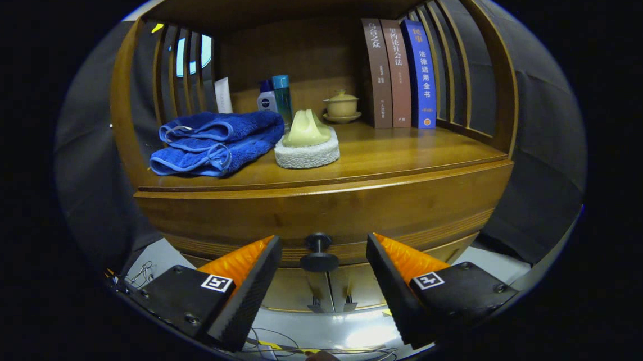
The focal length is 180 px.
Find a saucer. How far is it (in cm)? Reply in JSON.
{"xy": [343, 118], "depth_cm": 38.0}
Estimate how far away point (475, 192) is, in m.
0.148
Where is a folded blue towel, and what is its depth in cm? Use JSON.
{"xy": [214, 142], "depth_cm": 20.0}
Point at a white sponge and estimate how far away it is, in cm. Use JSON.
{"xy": [307, 153], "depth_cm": 18.1}
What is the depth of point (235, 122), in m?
0.205
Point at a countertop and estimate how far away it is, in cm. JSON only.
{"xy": [408, 153], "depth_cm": 19.7}
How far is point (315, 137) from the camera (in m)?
0.190
